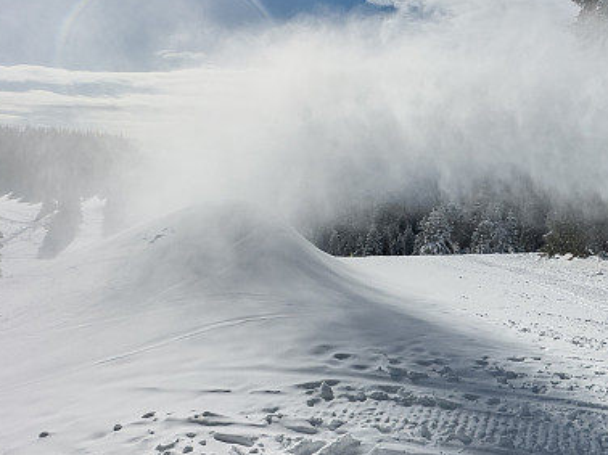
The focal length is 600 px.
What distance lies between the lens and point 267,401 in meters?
4.84

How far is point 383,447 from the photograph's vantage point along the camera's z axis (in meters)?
3.93

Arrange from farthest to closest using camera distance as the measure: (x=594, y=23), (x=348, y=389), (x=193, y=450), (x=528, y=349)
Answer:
1. (x=594, y=23)
2. (x=528, y=349)
3. (x=348, y=389)
4. (x=193, y=450)

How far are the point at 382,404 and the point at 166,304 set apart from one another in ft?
12.1

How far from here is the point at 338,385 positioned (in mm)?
5024

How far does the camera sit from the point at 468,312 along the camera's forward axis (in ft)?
26.9

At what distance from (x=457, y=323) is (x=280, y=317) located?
6.85 ft

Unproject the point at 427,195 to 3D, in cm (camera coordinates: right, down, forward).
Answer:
(563, -146, 2685)

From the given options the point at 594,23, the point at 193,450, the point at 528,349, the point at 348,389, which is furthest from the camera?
the point at 594,23

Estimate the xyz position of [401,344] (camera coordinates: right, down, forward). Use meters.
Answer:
(0.99, 1.14, 6.02)

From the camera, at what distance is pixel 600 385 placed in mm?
4868

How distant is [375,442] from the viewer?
4.01 metres

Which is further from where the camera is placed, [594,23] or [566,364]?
[594,23]

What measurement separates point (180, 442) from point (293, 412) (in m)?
0.76

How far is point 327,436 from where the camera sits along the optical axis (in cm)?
415

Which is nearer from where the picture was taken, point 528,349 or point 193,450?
point 193,450

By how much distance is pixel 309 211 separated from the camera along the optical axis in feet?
91.2

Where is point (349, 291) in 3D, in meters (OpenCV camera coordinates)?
(0.66, 0.84, 8.26)

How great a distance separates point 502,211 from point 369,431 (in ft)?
111

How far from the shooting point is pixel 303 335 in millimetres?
6225

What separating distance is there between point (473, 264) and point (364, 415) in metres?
11.4

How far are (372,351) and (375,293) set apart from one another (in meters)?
3.00
